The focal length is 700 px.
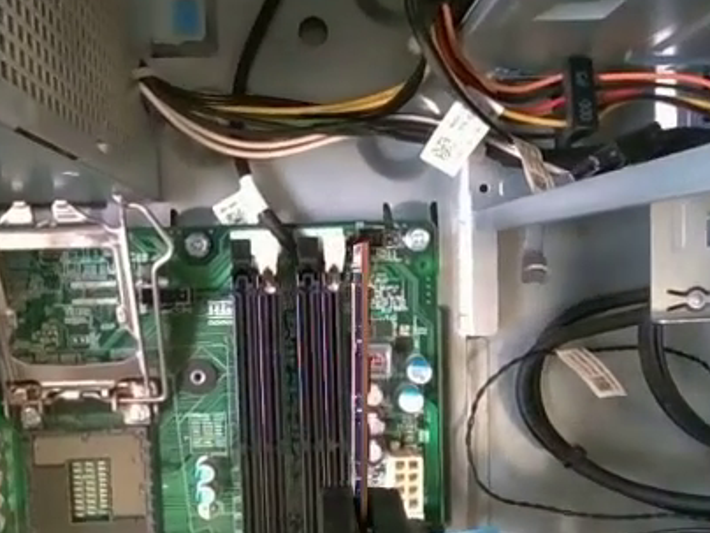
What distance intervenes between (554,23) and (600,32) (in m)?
0.017

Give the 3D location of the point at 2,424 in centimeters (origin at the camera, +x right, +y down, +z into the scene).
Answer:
(-11.6, 5.2, 21.8)

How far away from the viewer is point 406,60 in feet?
0.792

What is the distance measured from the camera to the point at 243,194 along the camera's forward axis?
229 mm

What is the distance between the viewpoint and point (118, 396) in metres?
0.218

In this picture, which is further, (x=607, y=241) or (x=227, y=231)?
(x=607, y=241)

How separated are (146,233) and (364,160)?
7.8 centimetres

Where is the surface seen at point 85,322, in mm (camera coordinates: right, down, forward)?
(-88, 18, 221)

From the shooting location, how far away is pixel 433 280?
233 millimetres

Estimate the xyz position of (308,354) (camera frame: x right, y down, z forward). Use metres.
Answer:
(-0.015, 0.029, 0.223)

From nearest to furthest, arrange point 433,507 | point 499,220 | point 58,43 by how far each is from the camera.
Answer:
1. point 58,43
2. point 499,220
3. point 433,507

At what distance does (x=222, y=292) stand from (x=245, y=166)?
42mm

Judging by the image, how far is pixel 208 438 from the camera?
0.739 ft

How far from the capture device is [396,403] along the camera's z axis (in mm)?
227

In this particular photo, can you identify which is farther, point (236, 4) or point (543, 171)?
point (236, 4)

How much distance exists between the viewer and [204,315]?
22.5 cm

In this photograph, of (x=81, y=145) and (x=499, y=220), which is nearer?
(x=81, y=145)

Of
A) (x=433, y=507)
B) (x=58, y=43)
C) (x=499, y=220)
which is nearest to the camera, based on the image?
(x=58, y=43)

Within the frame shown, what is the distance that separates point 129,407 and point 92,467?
24 millimetres

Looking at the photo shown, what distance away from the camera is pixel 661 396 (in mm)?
230

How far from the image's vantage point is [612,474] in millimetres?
238

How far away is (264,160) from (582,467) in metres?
0.151

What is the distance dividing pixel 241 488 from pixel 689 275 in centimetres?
14.9
